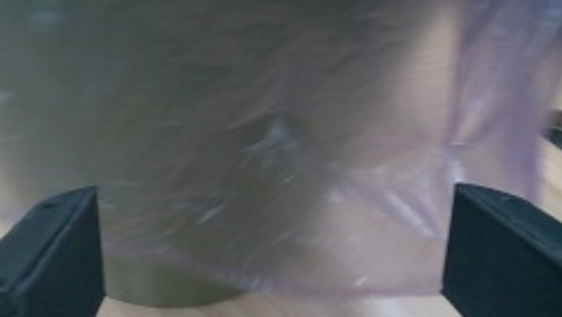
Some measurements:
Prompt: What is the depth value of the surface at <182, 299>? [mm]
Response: 221 millimeters

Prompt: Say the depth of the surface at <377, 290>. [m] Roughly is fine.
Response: 0.24 meters

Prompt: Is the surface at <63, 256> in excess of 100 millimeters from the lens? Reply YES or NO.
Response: NO

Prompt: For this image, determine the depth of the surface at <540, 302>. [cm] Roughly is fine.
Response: 8 centimeters

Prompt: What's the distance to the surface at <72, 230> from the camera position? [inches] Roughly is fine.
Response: 3 inches

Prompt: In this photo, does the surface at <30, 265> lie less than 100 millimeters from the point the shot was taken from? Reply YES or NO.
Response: YES

